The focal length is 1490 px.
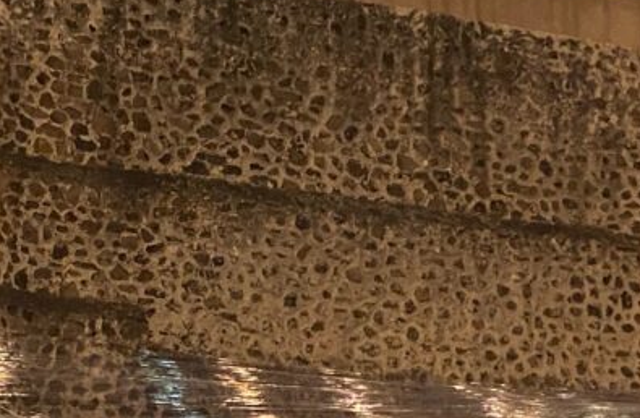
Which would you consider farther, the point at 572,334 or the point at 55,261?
the point at 572,334

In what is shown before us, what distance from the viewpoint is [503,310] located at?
535 inches

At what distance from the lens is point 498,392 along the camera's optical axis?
13417 millimetres

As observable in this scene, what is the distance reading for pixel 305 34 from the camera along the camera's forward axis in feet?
42.6

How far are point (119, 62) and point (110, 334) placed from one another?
7.28 ft

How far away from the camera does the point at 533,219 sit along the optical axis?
546 inches

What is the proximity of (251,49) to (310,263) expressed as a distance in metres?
1.88

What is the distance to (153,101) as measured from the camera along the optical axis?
12143 millimetres

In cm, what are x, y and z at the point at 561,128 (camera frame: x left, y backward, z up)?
(-224, -1417, 74)

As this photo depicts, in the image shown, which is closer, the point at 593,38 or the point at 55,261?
the point at 55,261

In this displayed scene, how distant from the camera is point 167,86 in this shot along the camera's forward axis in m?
12.2

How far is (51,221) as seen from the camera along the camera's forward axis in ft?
37.6

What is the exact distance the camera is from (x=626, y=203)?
47.2 feet

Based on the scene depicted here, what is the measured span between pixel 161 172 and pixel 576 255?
4203mm

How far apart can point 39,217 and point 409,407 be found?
12.1 feet

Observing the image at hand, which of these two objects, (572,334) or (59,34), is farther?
(572,334)

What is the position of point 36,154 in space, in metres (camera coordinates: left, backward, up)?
(2.20, -11.48, 0.42)

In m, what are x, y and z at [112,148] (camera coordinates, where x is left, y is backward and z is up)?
(1.66, -11.90, 0.49)

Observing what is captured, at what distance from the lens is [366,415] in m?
12.7

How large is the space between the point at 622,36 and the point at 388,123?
2.83m

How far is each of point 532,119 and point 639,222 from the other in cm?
148
